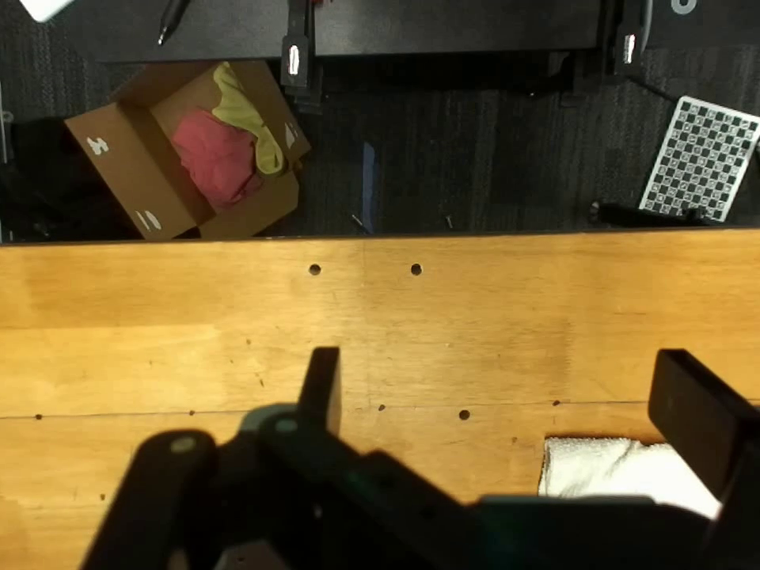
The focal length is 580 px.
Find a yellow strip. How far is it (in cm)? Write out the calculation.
Pixel: (244, 112)
Edges: (212, 75), (272, 174)
Span in the image = sqrt((272 - 212)^2 + (174 - 75)^2) = 116 px
Physical span ≈ 21.4 cm
Depth = focal length * physical span / span in the image = 580 * 21.4 / 116 = 107.0 cm
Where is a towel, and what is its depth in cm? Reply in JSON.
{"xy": [592, 463], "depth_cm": 48.8}
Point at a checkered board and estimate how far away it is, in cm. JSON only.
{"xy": [703, 161], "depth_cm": 126.9}
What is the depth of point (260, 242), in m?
0.456
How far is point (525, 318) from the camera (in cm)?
47.0
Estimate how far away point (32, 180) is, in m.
1.162
